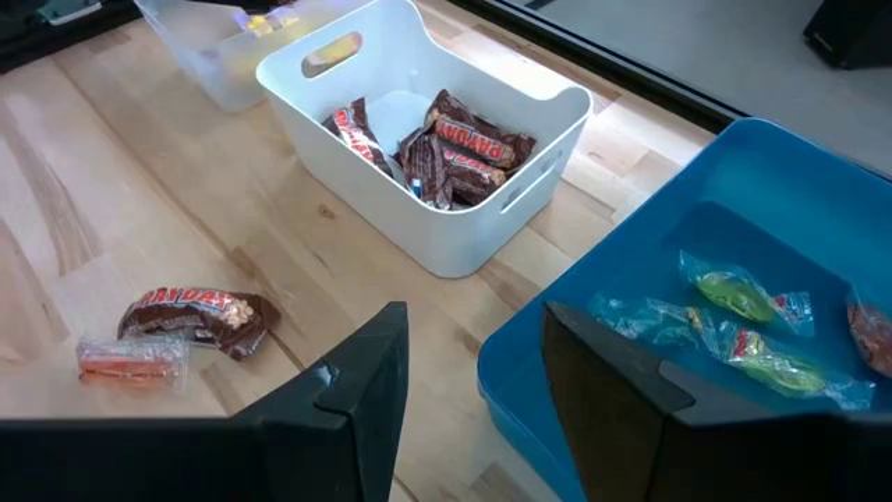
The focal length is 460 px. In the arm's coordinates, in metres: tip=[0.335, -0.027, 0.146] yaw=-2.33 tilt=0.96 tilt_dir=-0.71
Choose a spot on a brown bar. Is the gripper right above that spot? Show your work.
Brown bar: at (197, 314)
Going straight down, the gripper lands at: (483, 451)
Error right in the picture ≈ -0.163 m
Error up in the picture ≈ 0.070 m
Picture right, in the arm's axes = (cos(yaw), sin(yaw)) = (cos(-2.33), sin(-2.33)) = (-0.688, -0.725)
Picture up, in the arm's axes = (-sin(yaw), cos(yaw)) = (0.725, -0.688)
Move = error right × picture right + error up × picture up = -0.163 × (-0.688, -0.725) + 0.070 × (0.725, -0.688) = (0.163, 0.070) m
Target = tip + move = (0.335, -0.027) + (0.163, 0.070) = (0.498, 0.043) m
Length of the move = √(0.163² + 0.070²) = 0.177 m
Lined up (within 0.02 m)? 0.177 ≥ 0.02, so no
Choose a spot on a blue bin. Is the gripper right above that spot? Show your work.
Blue bin: at (725, 321)
Going straight down, the gripper lands at: (483, 451)
Error right in the picture ≈ 0.150 m
Error up in the picture ≈ 0.072 m
Picture right, in the arm's axes = (cos(yaw), sin(yaw)) = (cos(-2.33), sin(-2.33)) = (-0.688, -0.725)
Picture up, in the arm's axes = (-sin(yaw), cos(yaw)) = (0.725, -0.688)
Move = error right × picture right + error up × picture up = 0.150 × (-0.688, -0.725) + 0.072 × (0.725, -0.688) = (-0.051, -0.158) m
Target = tip + move = (0.335, -0.027) + (-0.051, -0.158) = (0.284, -0.185) m
Length of the move = √((-0.051)² + (-0.158)²) = 0.166 m
Lined up (within 0.02 m)? 0.166 ≥ 0.02, so no
